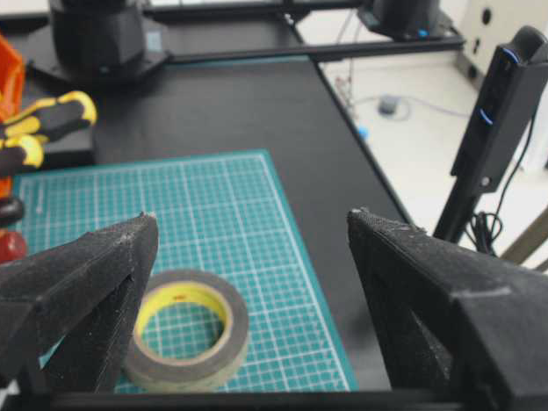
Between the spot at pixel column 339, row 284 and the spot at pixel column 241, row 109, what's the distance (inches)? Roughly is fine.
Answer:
Estimated: 12 inches.
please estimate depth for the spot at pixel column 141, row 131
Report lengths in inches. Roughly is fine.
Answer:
28 inches, roughly.
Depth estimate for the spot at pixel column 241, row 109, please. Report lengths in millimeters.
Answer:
Somewhere near 763 millimeters.
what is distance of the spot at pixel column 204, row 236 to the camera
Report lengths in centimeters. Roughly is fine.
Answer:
Roughly 59 centimeters.
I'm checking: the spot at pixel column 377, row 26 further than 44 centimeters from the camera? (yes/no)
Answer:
yes
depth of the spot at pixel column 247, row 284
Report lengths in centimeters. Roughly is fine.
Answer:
Somewhere near 55 centimeters.
